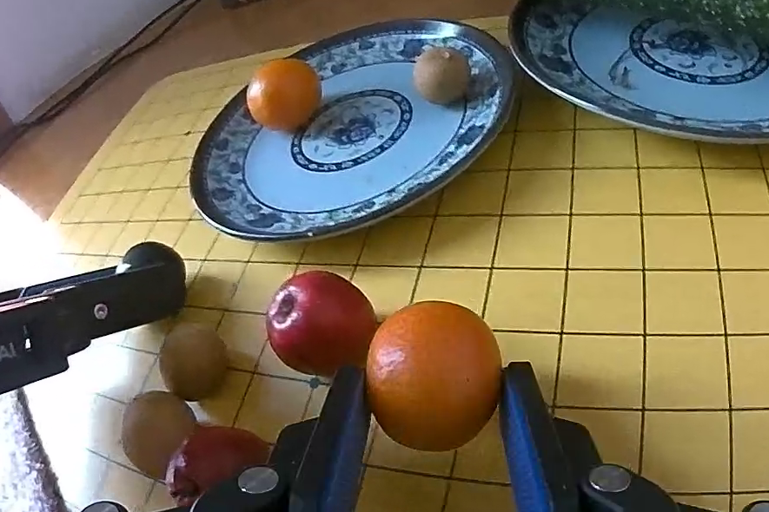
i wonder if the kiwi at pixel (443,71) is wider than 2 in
No
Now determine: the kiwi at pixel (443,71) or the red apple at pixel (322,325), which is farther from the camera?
The kiwi
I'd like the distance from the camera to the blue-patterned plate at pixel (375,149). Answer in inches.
8.4 in
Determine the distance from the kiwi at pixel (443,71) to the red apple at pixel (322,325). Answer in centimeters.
11.9 cm
